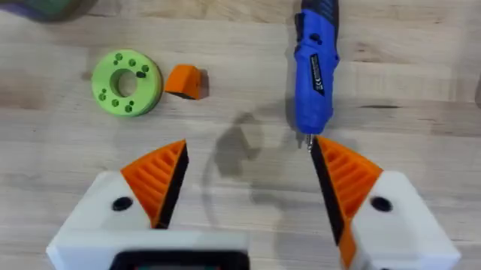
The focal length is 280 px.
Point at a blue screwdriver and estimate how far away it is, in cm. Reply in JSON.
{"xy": [316, 55], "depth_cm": 32.7}
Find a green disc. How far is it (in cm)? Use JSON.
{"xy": [122, 61], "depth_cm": 35.8}
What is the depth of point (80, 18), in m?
0.380
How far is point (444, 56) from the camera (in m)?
0.362
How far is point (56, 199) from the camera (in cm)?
38.8
